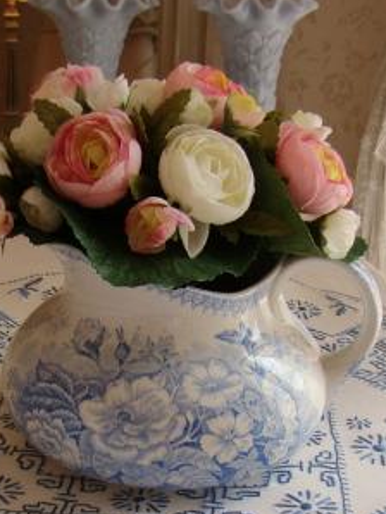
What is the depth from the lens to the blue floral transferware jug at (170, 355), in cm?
70.6
